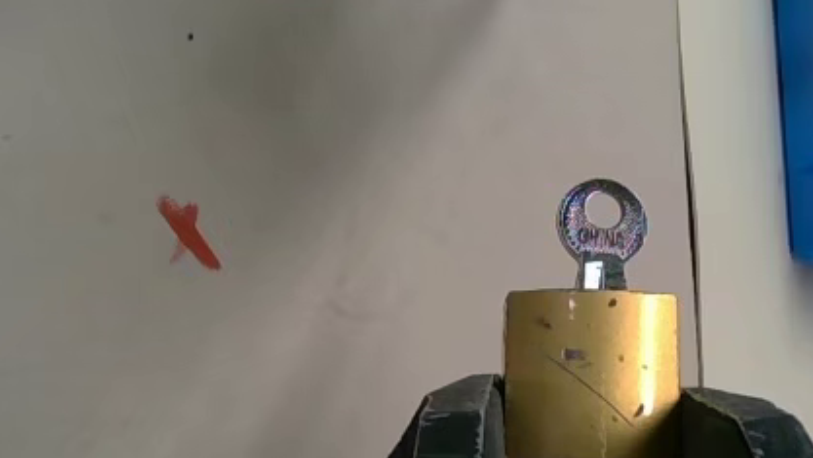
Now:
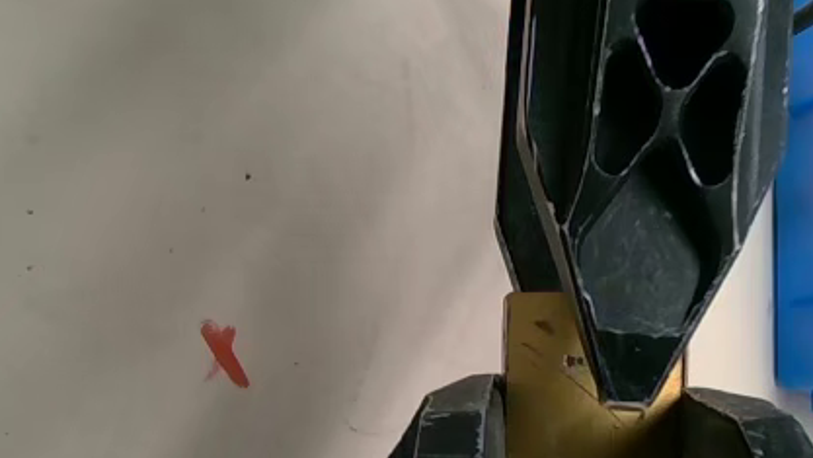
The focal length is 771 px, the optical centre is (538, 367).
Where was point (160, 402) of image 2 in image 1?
[122, 287]
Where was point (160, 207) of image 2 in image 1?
[95, 73]
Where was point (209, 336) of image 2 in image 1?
[169, 214]
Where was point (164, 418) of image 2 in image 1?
[128, 303]
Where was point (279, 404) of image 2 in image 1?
[256, 287]
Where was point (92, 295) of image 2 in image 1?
[28, 171]
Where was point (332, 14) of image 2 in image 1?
out of view
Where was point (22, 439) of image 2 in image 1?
out of view
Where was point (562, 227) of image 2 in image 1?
moved
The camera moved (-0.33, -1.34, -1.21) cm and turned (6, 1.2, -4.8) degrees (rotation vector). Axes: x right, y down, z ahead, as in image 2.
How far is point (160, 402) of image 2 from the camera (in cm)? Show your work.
Match in image 1: (122, 287)
Lens distortion: small
With the camera's turn undone = (122, 287) rotated by (-6, -1.2, 4.8) degrees = (109, 332)
Shift in y = 332 - 402 = -70 px
Pixels from centre = 332 - 367 = -35 px
Depth = (focal length × move down - pixels from centre × move ahead) / shift = (771 × (-1.34) - (-35) × (-1.21)) / (-70) = (-1033.14 - 42.35) / (-70) = -1075.49 / (-70) = 15.4 cm
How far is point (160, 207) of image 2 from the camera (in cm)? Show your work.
Match in image 1: (95, 73)
Lens distortion: too large to triangulate
Depth ≈ 15.4 cm
